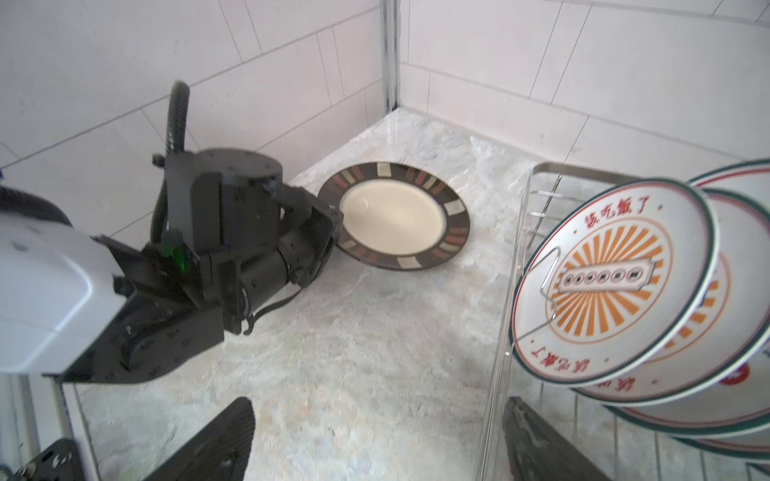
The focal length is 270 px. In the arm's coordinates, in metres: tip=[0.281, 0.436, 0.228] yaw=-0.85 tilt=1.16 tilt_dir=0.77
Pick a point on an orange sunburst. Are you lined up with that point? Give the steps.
Orange sunburst: pixel (612, 283)
Where the gripper would land, going straight down: (390, 465)
Error right in the image ≈ 0.194 m
Error up in the image ≈ 0.104 m
Image right, in the arm's axes = (cos(yaw), sin(yaw)) = (cos(-0.85), sin(-0.85)) = (0.660, -0.751)
Image up, in the arm's axes = (-sin(yaw), cos(yaw)) = (0.751, 0.660)
Move = error right × image right + error up × image up = 0.194 × (0.660, -0.751) + 0.104 × (0.751, 0.660) = (0.206, -0.077) m
Target = tip + move = (0.281, 0.436) + (0.206, -0.077) = (0.487, 0.359) m
Distance to move = √(0.206² + (-0.077)²) = 0.220 m
Lined up (within 0.02 m)? 0.220 ≥ 0.02, so no
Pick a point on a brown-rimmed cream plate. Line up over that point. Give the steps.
Brown-rimmed cream plate: pixel (396, 217)
Where the gripper would land, going straight down: (390, 465)
Error right in the image ≈ 0.024 m
Error up in the image ≈ 0.296 m
Image right, in the arm's axes = (cos(yaw), sin(yaw)) = (cos(-0.85), sin(-0.85)) = (0.660, -0.751)
Image up, in the arm's axes = (-sin(yaw), cos(yaw)) = (0.751, 0.660)
Move = error right × image right + error up × image up = 0.024 × (0.660, -0.751) + 0.296 × (0.751, 0.660) = (0.238, 0.177) m
Target = tip + move = (0.281, 0.436) + (0.238, 0.177) = (0.519, 0.613) m
Distance to move = √(0.238² + 0.177²) = 0.297 m
Already lined up (within 0.02 m)? 0.297 ≥ 0.02, so no
